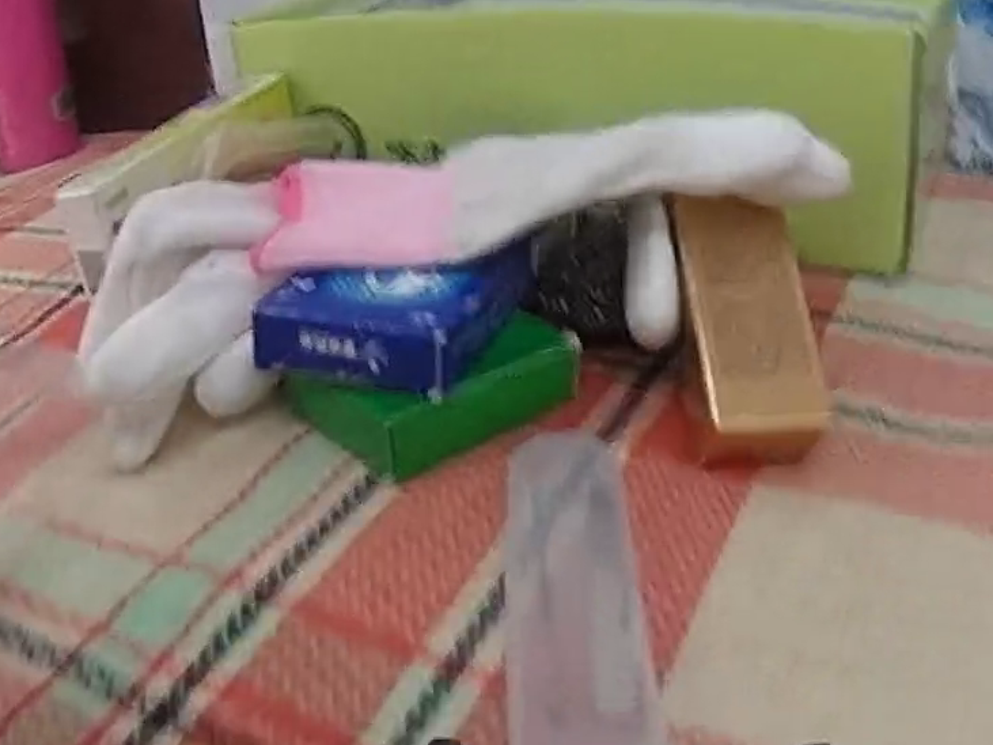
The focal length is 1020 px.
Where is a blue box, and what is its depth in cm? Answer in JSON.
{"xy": [355, 325], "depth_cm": 24.3}
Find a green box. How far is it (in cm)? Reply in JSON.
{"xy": [401, 437], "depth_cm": 24.9}
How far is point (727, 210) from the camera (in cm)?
26.6
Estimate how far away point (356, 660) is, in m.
0.206
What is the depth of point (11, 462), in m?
0.279
